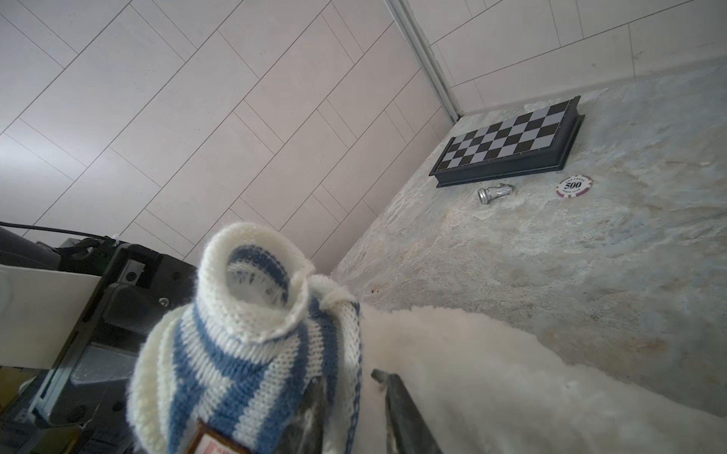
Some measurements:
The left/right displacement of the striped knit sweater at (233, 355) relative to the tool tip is 4 centimetres to the left.
